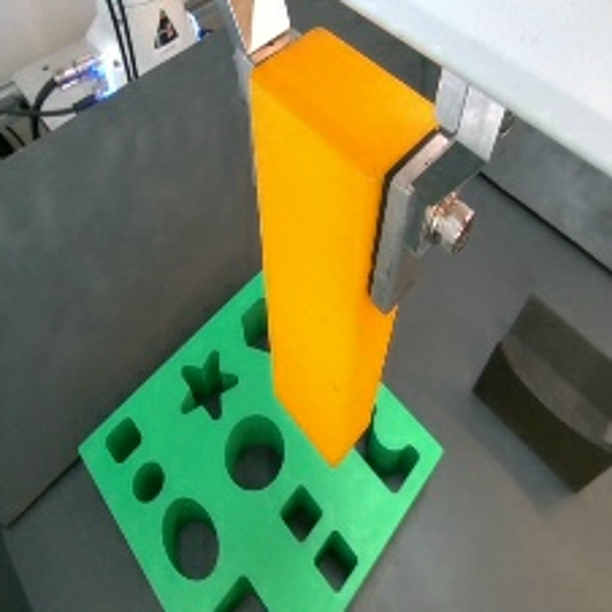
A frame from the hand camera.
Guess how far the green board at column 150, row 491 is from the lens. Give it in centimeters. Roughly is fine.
39 cm
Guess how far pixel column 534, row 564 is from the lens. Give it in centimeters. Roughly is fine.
38 cm
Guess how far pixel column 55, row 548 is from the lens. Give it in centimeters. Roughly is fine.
38 cm
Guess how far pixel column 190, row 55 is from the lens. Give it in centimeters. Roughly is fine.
45 cm
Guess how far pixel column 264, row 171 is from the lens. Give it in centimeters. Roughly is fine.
15 cm
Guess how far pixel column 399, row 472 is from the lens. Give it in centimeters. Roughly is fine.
41 cm
